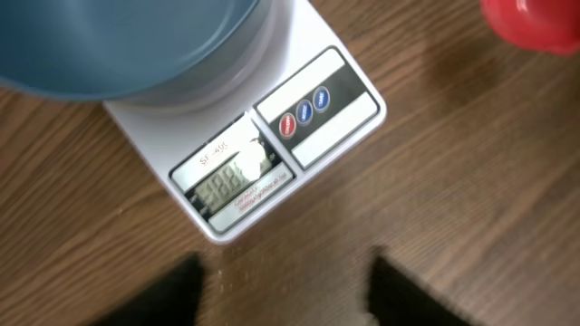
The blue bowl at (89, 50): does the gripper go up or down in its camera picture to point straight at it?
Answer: Up
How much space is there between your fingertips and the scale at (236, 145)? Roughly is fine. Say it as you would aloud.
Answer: Twelve centimetres
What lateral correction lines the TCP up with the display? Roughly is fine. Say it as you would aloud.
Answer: Three centimetres left
